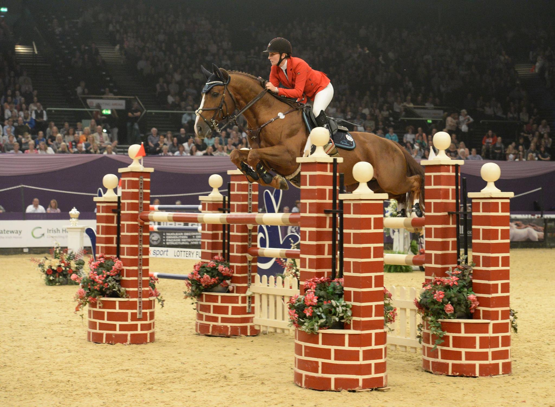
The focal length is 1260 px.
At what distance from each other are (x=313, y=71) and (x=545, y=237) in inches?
857

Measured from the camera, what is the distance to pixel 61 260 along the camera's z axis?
1967 centimetres

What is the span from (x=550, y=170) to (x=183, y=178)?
413 inches

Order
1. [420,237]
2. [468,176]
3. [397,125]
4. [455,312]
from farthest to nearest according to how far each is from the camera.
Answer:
[397,125], [468,176], [420,237], [455,312]

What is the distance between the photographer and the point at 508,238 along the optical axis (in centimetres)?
882

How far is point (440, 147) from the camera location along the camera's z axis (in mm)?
8891

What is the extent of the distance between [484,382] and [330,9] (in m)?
43.5

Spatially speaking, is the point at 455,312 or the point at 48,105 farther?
the point at 48,105

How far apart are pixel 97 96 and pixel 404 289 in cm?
2666

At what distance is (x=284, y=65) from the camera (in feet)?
35.9

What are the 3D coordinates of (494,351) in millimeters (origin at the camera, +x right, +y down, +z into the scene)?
(1484, 1014, 8617)

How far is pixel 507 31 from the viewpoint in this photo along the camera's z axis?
49.2 m

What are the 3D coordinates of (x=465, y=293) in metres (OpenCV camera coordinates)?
(1.29, 0.62, 8.62)

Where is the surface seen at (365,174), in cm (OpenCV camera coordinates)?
(55, -18, 784)

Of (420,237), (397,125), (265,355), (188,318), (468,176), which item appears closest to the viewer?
(265,355)

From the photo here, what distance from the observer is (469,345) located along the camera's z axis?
8.55 metres

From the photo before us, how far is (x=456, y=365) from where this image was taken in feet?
28.3

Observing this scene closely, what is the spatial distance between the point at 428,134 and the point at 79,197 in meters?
13.7

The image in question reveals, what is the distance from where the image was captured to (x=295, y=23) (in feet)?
159

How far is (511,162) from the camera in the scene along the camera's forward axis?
33344mm

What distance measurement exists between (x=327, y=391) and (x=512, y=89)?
1525 inches

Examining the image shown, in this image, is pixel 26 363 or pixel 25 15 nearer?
pixel 26 363
